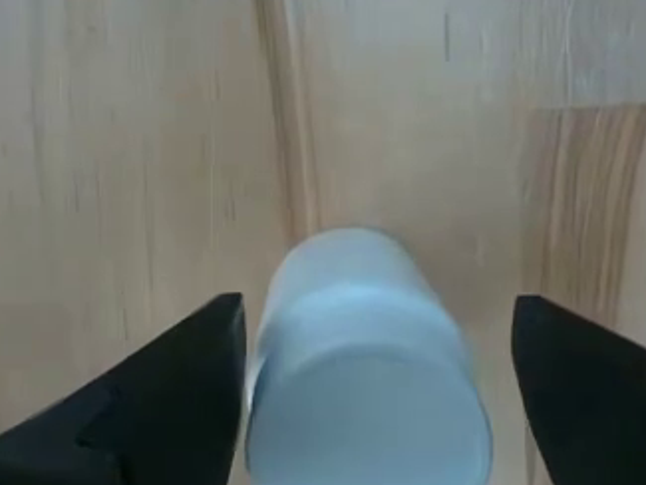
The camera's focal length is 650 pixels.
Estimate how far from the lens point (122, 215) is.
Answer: 6.1 in
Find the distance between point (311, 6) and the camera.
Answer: 5.7 in
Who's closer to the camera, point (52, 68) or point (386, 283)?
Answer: point (386, 283)
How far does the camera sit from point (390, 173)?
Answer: 6.1 in
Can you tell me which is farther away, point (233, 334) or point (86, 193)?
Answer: point (86, 193)
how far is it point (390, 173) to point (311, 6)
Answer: 1.7 in
